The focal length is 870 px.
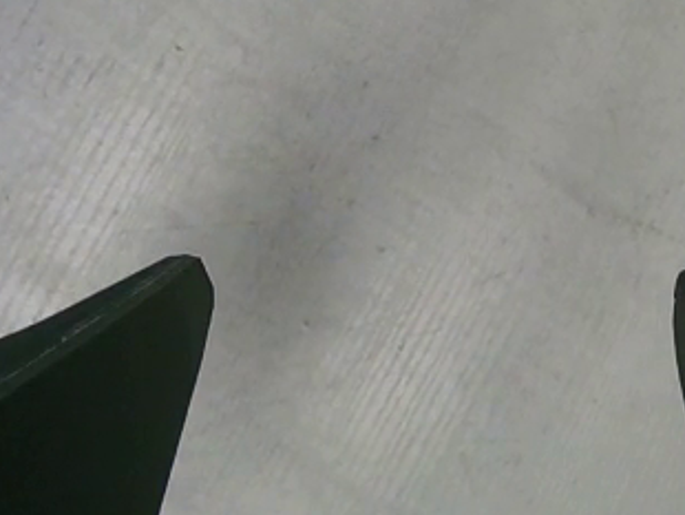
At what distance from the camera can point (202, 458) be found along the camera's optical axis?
314 mm

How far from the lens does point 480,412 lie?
327 millimetres

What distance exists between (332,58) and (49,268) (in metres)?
0.118

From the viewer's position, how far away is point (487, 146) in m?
0.320

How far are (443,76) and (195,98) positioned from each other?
0.088 meters

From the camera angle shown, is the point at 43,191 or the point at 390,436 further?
the point at 390,436

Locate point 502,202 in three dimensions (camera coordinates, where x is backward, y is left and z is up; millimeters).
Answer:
(-323, -61, 21)

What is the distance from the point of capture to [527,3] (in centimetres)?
31.8

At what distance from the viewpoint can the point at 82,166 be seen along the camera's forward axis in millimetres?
302

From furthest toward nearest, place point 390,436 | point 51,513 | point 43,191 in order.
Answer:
point 390,436, point 43,191, point 51,513

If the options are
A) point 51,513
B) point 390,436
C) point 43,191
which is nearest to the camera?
point 51,513

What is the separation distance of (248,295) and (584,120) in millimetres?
142

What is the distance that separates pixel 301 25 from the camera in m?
0.308

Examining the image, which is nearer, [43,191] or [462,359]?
[43,191]

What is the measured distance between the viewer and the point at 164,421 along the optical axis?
140 mm

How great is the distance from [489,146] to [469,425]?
10.4cm

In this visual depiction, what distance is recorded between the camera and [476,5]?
1.035 ft

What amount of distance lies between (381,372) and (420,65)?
4.44 inches

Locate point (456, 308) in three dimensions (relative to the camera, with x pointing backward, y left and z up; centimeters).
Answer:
(-32.3, -4.3, -1.9)

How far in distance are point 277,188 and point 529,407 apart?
0.411 ft

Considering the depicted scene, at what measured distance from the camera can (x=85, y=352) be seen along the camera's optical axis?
11.1cm

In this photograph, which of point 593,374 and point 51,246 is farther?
point 593,374

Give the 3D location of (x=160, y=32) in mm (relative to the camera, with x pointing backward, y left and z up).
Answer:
(-302, 61, 77)
